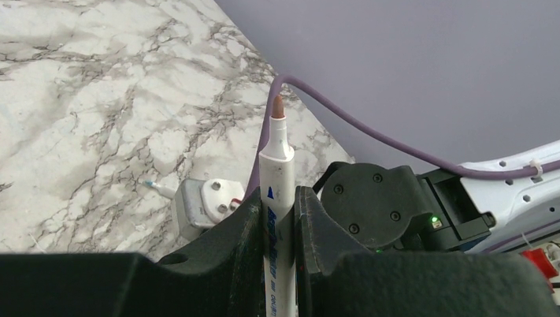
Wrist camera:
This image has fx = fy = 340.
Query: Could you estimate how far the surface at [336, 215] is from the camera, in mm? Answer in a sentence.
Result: The surface at [336, 215] lies at roughly 205 mm from the camera.
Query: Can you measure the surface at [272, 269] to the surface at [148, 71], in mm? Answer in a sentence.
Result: From the surface at [272, 269] to the surface at [148, 71] it is 439 mm.
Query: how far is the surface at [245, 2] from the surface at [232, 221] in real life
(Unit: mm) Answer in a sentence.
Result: The Euclidean distance from the surface at [232, 221] to the surface at [245, 2] measures 762 mm.
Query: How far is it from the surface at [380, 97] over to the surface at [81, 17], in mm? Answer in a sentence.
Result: The 3D distance between the surface at [380, 97] and the surface at [81, 17] comes to 565 mm.
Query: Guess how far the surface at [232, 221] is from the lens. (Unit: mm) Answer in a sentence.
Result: The camera sees the surface at [232, 221] at a depth of 102 mm.
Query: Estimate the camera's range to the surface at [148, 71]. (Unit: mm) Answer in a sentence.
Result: The distance between the lens and the surface at [148, 71] is 493 mm.
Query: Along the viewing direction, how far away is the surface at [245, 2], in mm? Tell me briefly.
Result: The scene depth at the surface at [245, 2] is 765 mm.
